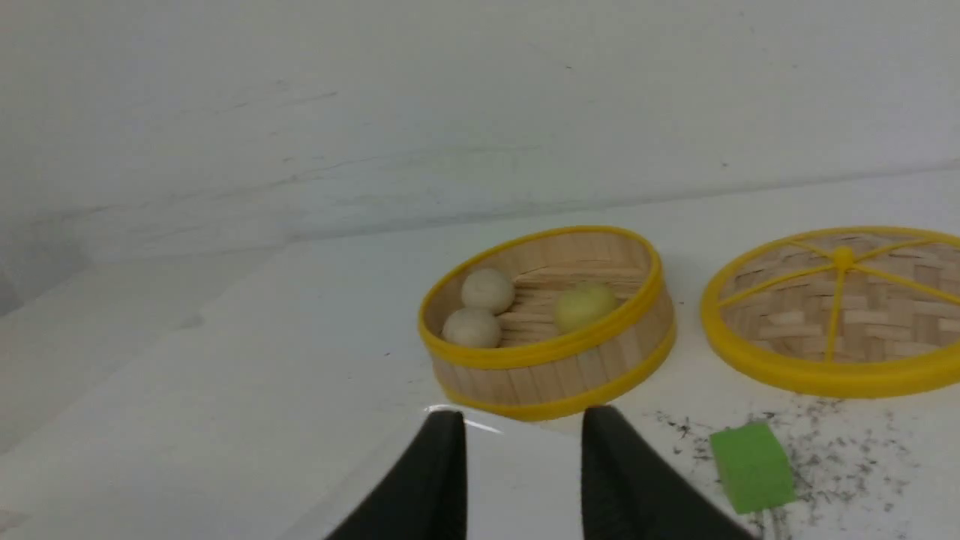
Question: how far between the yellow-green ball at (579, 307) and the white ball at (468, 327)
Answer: About 9.5 centimeters.

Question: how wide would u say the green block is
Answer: About 3.9 centimeters.

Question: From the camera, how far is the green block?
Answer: About 38.5 centimeters.

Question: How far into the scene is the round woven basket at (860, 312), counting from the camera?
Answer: About 48.2 centimeters.

